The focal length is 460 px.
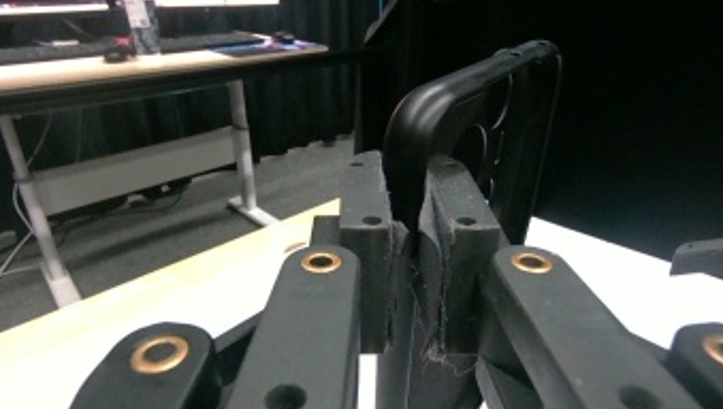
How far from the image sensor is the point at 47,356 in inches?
15.83

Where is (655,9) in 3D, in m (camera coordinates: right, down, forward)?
(0.611, -0.405, 0.950)

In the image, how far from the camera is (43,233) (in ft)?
4.86

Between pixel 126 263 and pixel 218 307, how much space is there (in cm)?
144.6

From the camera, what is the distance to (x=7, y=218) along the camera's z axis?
1801mm

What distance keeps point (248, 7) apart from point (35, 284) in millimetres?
1233

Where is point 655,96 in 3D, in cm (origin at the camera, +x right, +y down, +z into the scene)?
(63.6, -23.3, 98.8)

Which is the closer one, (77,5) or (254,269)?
(254,269)

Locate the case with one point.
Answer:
(476, 131)

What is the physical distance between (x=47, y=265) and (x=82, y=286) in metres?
0.12

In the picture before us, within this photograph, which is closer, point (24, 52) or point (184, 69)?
point (184, 69)

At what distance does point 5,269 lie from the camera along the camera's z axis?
5.468ft

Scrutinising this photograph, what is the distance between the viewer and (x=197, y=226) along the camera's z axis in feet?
6.35

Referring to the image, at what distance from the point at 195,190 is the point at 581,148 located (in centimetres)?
174.1

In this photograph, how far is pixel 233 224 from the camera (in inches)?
76.39

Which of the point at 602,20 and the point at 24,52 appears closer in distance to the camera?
the point at 602,20

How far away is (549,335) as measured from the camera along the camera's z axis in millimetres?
60

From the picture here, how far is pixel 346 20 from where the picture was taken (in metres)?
2.50
